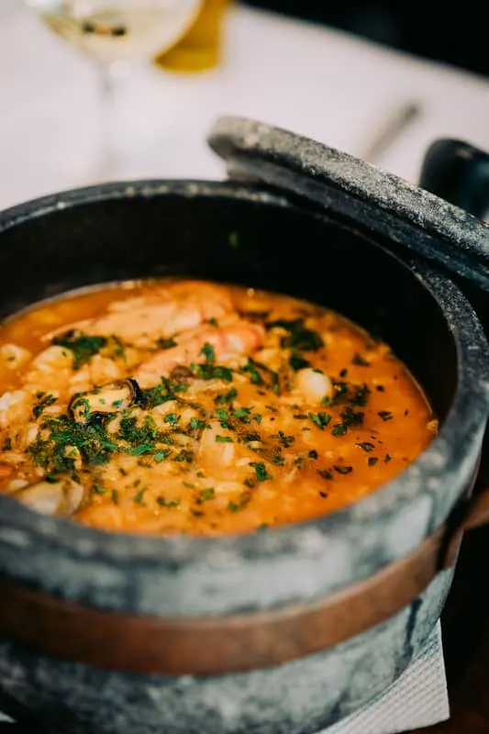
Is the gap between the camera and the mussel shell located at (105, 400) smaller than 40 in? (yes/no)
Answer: yes
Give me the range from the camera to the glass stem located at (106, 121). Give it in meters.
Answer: 0.824
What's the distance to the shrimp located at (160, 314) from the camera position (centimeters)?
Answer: 62.4
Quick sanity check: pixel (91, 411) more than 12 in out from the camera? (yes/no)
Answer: yes
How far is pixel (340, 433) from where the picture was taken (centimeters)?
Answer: 56.7
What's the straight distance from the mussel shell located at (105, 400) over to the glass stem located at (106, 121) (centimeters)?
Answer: 30.4
